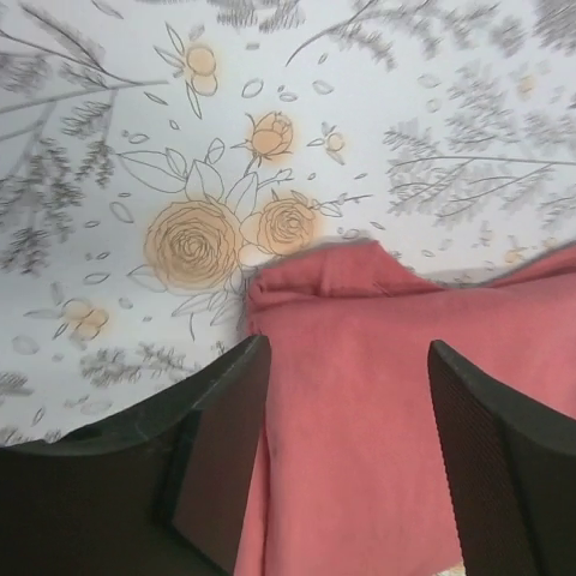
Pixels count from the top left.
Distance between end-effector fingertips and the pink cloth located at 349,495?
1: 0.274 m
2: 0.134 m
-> 2
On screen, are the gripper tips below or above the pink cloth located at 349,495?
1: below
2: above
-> 2
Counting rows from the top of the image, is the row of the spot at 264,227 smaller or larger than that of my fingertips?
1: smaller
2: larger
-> 1
